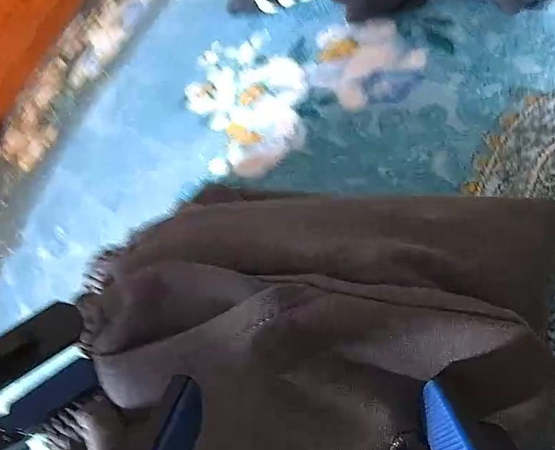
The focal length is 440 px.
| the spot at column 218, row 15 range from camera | 0.42 meters |
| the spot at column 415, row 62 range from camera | 0.24 meters |
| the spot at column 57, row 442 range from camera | 0.18 meters |
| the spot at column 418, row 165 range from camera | 0.21 meters |
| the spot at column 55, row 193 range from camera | 0.48 meters |
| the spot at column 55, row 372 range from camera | 0.19 meters |
